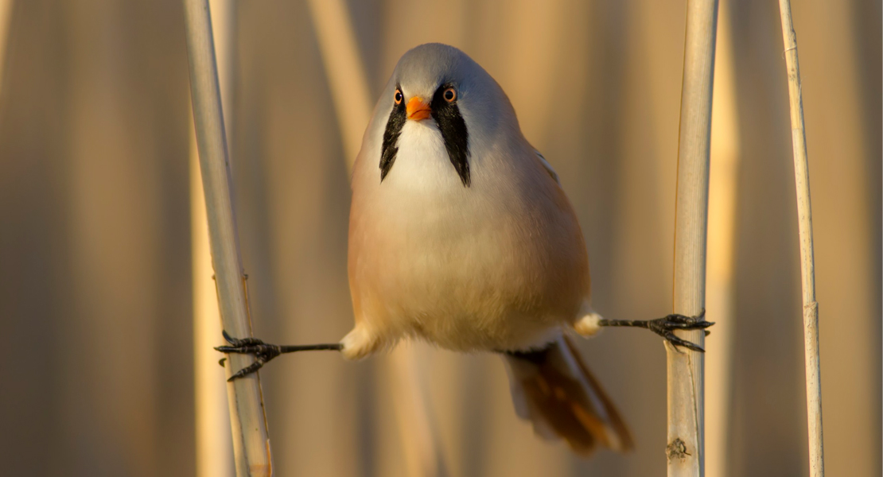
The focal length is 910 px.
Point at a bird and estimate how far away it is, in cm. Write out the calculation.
Pixel: (474, 248)
Edge pixels: (383, 93), (591, 452)
Size in the image = √((591 - 383)² + (452 - 93)²) = 415 px
Physical size ≈ 10.0 cm
Depth = focal length × physical size / size in the image = 910 × 10.0 / 415 = 21.9 cm
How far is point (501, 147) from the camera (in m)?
0.216
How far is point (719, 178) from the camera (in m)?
0.273
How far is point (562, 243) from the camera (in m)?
0.234
